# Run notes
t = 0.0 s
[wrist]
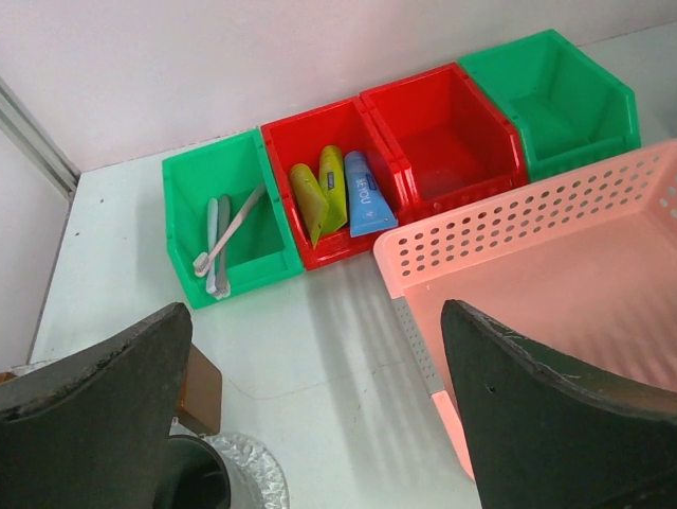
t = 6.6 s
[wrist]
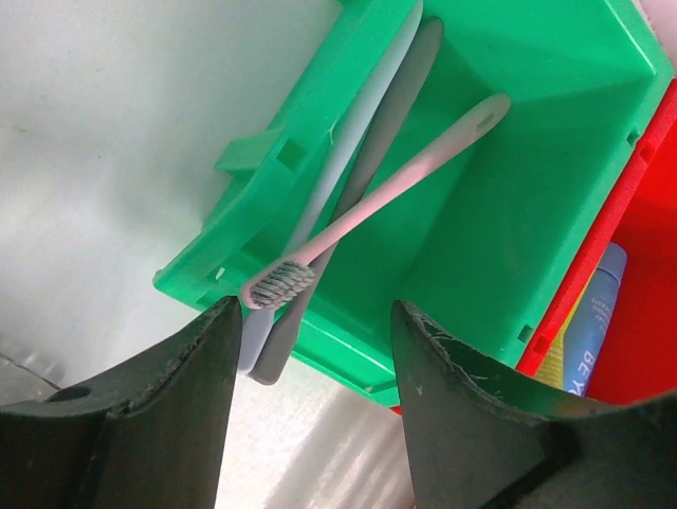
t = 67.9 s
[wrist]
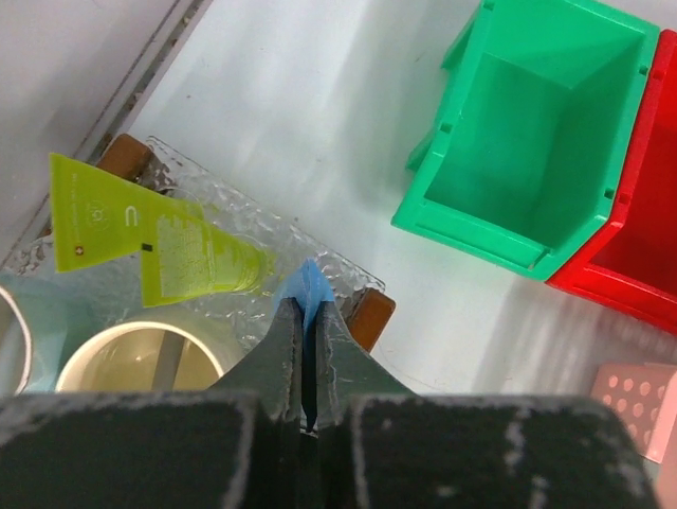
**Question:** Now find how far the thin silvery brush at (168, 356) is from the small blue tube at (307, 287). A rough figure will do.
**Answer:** 0.19 m

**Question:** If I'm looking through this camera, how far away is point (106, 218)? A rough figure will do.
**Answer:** 0.20 m

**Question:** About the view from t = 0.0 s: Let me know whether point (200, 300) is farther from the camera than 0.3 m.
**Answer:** Yes

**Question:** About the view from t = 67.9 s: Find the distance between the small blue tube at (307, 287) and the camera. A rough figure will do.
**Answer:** 0.13 m

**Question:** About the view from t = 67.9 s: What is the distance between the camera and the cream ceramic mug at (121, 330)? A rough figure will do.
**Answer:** 0.23 m

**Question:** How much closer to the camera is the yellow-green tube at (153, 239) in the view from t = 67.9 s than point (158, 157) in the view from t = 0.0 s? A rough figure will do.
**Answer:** 0.49 m

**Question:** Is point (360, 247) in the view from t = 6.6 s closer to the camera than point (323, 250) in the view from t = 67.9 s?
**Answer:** Yes

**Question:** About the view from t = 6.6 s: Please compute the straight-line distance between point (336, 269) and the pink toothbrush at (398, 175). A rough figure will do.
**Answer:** 0.06 m

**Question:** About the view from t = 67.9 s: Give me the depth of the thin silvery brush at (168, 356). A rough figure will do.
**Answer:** 0.29 m

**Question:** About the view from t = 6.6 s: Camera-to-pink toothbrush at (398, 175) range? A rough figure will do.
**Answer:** 0.18 m

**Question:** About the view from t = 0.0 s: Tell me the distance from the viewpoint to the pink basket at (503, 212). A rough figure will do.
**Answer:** 0.42 m

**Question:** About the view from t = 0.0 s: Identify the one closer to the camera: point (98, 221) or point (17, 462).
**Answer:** Point (17, 462)

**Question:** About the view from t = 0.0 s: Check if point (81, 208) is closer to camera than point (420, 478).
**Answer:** No

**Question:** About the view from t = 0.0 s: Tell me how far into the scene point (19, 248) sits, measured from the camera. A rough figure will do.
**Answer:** 0.57 m

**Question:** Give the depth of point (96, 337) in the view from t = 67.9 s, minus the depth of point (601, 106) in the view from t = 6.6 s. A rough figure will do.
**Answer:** 0.03 m

